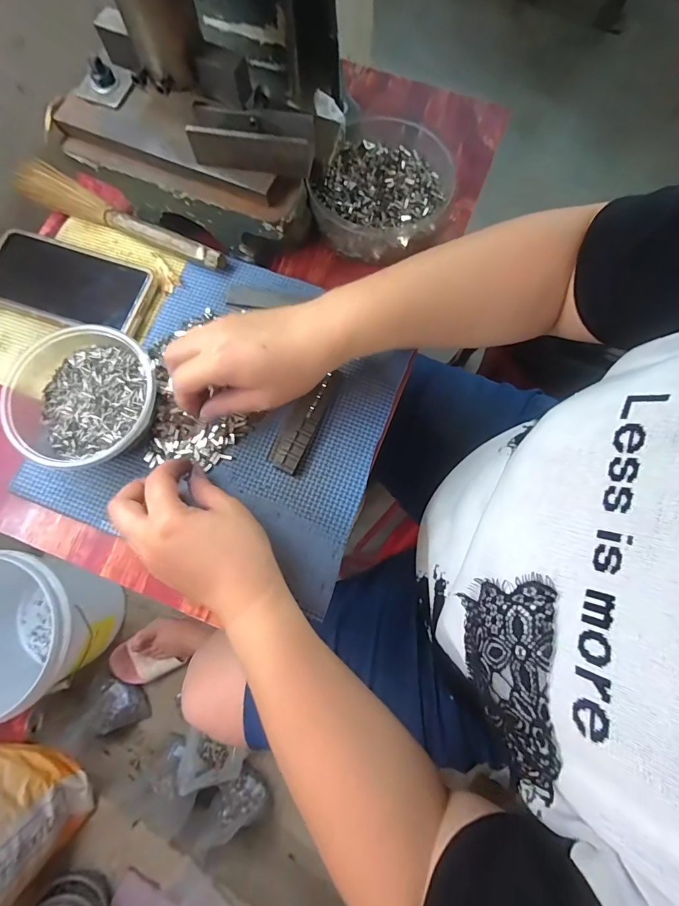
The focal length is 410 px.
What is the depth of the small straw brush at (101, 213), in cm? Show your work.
Edge pixels: (21, 165), (222, 269)
True size across the line of sight: about 21.5 cm
Apparent size = sqrt((222 - 21)^2 + (269 - 165)^2) = 226 px
Distance = focal length * true size / apparent size = 410 * 21.5 / 226 = 39.0 cm
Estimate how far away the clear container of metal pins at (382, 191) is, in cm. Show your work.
Edge pixels: (382, 116), (382, 266)
True size across the line of sight: about 14.1 cm
Apparent size = 266 - 116 = 150 px
Distance = focal length * true size / apparent size = 410 * 14.1 / 150 = 38.5 cm
